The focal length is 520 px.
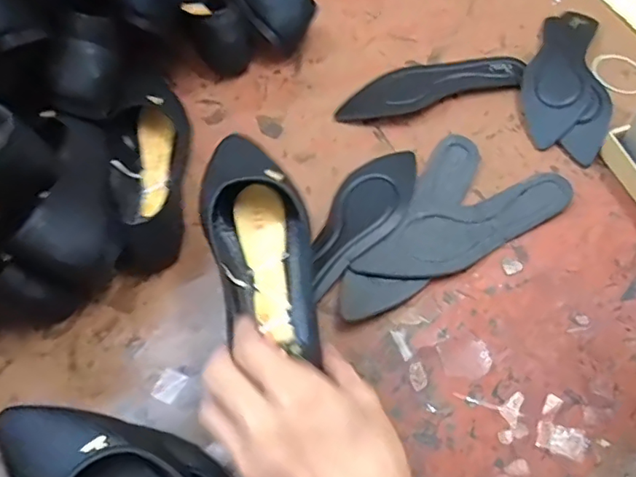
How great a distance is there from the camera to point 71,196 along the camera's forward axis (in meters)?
0.49

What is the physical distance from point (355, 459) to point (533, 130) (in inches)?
18.50

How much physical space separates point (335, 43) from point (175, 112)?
0.23 metres

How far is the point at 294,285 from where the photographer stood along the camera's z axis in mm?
422

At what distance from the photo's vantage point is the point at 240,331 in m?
0.33

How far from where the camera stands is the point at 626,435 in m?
0.41

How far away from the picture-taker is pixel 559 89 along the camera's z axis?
1.954ft

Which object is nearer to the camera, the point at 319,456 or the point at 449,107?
the point at 319,456

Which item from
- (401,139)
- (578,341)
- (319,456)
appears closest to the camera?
(319,456)

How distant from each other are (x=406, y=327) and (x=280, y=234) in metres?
0.15

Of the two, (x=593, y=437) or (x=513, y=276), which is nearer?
(x=593, y=437)

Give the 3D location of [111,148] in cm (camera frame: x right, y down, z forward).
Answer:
(-21.1, -9.3, 60.7)

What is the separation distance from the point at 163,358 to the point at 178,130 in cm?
26.1

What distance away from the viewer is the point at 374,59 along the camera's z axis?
68.8 centimetres

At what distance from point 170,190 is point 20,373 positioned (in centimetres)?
21.8

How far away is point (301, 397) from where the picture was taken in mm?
276

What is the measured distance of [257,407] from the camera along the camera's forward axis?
289 millimetres

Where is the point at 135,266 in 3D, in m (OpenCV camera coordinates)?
(-0.173, 0.029, 0.549)

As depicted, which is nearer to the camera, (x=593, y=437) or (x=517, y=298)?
(x=593, y=437)

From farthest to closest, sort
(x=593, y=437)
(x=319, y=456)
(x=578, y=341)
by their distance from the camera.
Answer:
1. (x=578, y=341)
2. (x=593, y=437)
3. (x=319, y=456)

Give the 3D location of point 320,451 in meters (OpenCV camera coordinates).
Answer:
(0.002, 0.112, 0.271)

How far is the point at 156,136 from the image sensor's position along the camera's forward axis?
25.03 inches

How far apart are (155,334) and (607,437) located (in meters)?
0.43
